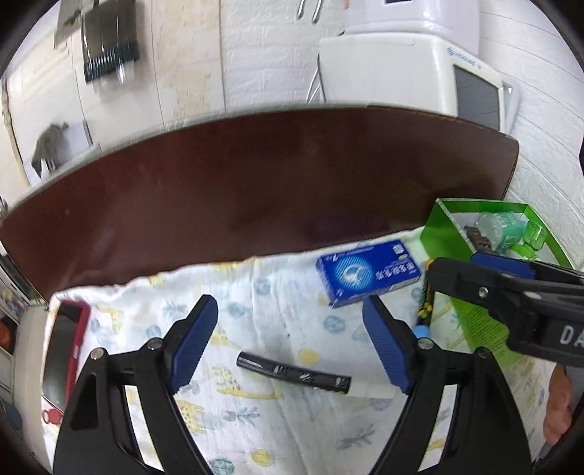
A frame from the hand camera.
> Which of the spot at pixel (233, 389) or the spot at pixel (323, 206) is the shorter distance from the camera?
The spot at pixel (233, 389).
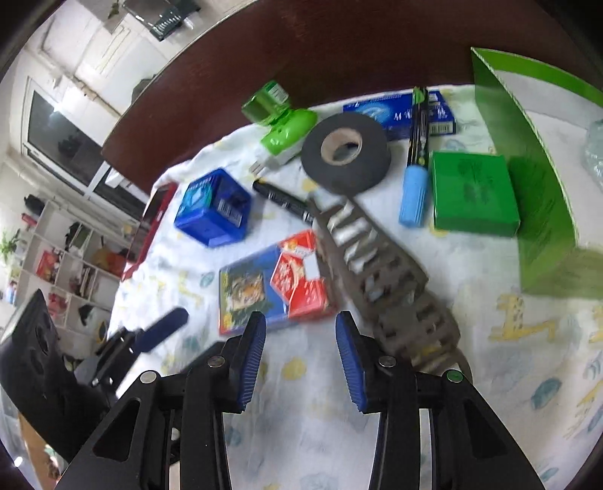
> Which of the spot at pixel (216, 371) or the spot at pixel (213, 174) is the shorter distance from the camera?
The spot at pixel (216, 371).
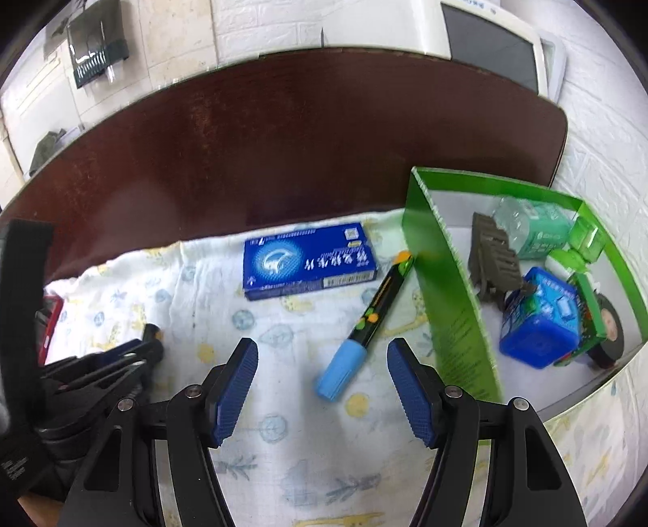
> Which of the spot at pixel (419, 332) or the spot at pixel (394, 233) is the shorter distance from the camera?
The spot at pixel (419, 332).
